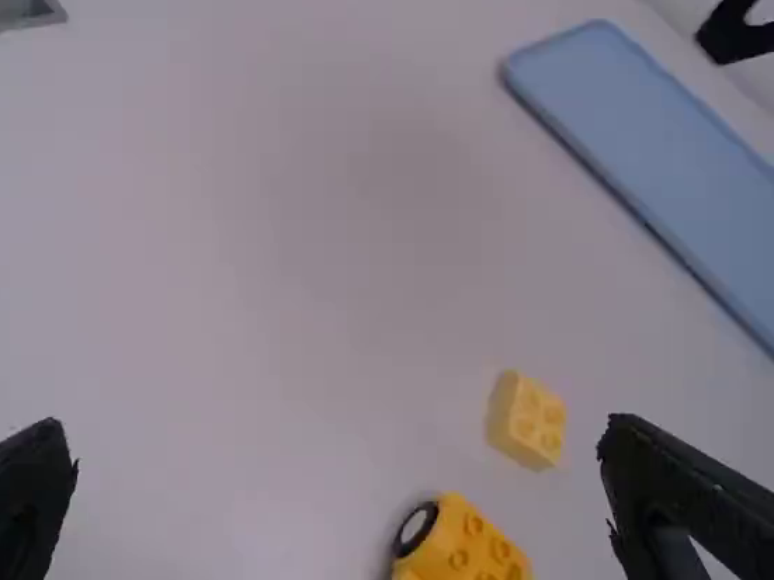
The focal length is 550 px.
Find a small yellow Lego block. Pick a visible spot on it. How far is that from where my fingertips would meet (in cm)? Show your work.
Where the fingertips would meet: at (339, 447), depth ≈ 9.5 cm
Small yellow Lego block: at (526, 414), depth ≈ 29.3 cm
Forward = object depth - fingertip depth = 29.3 - 9.5 = 19.8 cm
Right of the fingertips ≈ 10.1 cm
Down from the fingertips ≈ 5.5 cm
Distance = √(forward² + right² + down²) = √(19.8² + 10.1² + 5.5²) = 22.9 cm
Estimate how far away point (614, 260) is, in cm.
42.9
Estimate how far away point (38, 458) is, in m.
0.084
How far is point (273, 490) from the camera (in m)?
0.240
